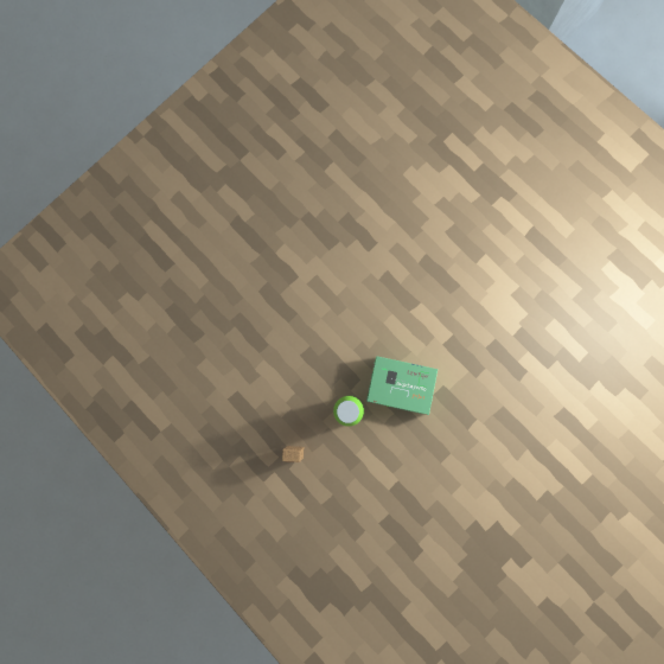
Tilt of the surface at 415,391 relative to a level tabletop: 0 degrees
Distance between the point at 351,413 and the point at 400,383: 11 centimeters
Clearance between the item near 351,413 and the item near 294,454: 7 centimeters
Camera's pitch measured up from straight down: 8 degrees
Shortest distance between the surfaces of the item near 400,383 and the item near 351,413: 1 centimeter
